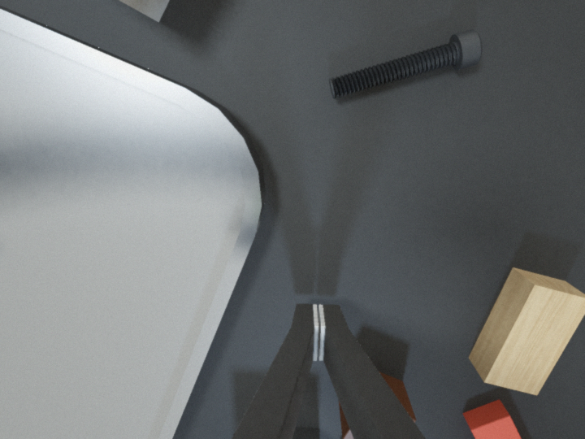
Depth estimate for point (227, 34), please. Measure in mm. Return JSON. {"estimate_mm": 139}
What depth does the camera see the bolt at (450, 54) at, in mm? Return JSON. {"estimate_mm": 130}
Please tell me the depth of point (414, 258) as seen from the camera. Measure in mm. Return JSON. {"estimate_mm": 164}
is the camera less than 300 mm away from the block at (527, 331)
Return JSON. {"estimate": true}
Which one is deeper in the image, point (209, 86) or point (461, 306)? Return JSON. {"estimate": "point (461, 306)"}
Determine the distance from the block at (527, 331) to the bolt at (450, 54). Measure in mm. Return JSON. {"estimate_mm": 117}
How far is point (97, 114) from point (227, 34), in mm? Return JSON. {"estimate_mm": 62}
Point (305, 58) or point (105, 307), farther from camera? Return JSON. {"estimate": "point (105, 307)"}
